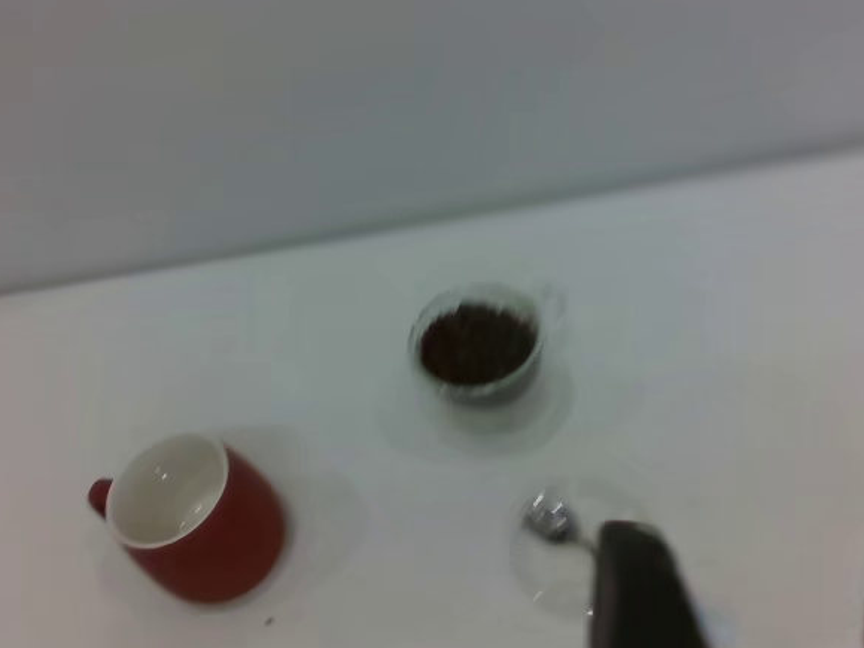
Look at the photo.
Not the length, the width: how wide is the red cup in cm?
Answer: approx. 11 cm
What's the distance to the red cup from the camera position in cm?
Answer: approx. 52 cm
